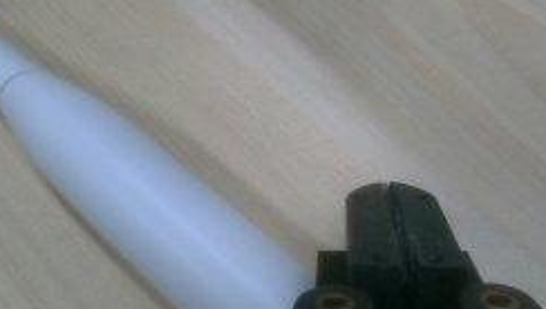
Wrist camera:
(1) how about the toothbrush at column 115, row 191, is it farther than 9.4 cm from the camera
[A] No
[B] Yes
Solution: B
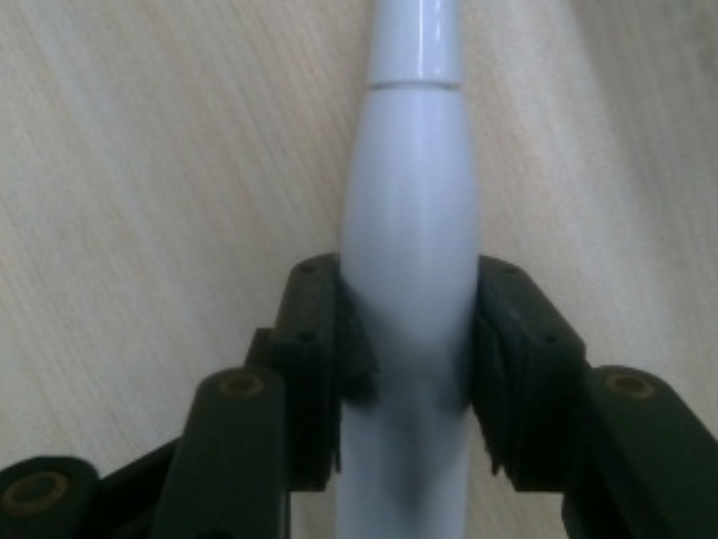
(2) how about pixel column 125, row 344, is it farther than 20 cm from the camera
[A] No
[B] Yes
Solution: A
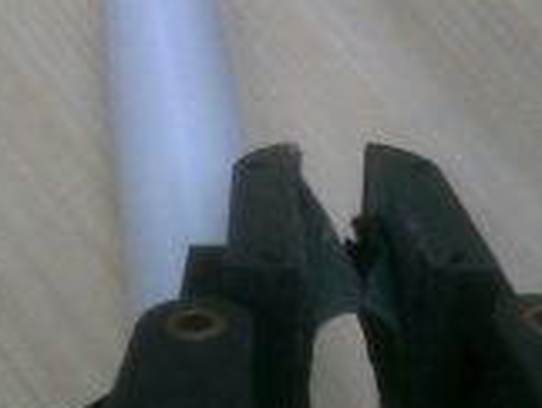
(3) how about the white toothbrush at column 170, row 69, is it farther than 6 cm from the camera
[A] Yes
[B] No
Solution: A
